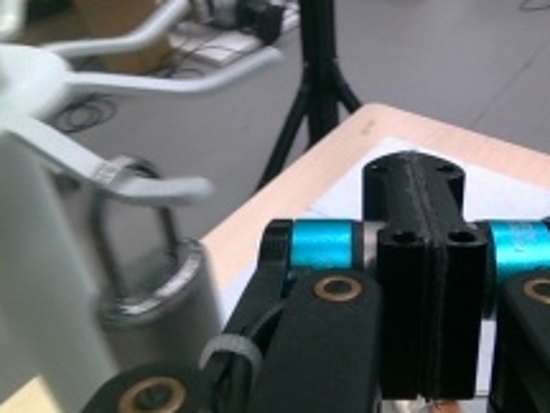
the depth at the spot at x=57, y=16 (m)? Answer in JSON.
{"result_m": 2.63}
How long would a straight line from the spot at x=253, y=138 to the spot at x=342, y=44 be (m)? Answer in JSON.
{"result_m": 0.83}
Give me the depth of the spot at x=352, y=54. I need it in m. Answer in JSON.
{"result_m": 2.43}
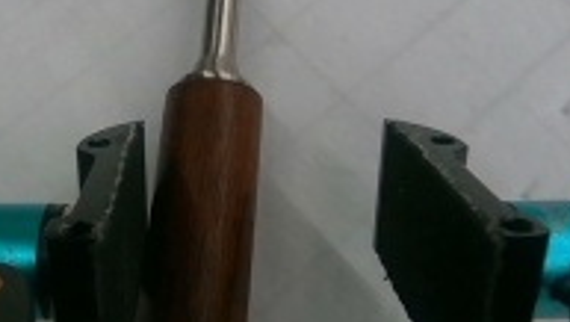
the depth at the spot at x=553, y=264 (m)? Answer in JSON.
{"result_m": 0.08}
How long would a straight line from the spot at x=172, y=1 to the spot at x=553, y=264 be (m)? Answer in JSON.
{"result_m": 0.09}
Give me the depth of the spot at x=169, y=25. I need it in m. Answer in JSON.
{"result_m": 0.13}
